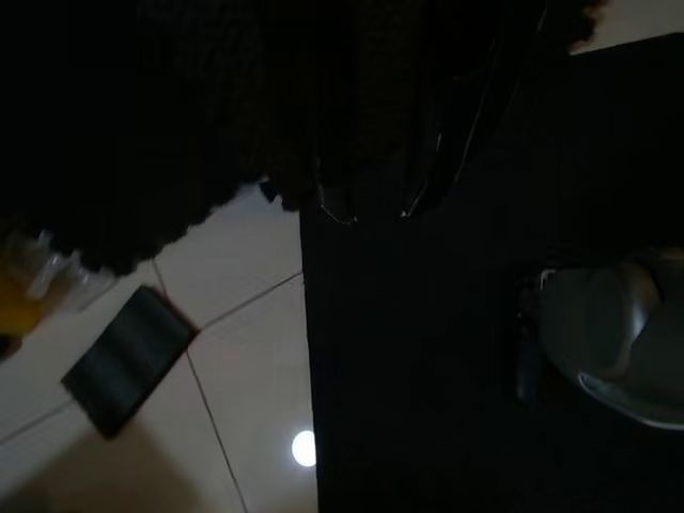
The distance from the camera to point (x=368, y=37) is 9.2 cm.
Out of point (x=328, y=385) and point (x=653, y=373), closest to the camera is point (x=653, y=373).
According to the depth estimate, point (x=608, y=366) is 24.6 cm from the camera.
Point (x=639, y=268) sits 26.9 cm from the camera.
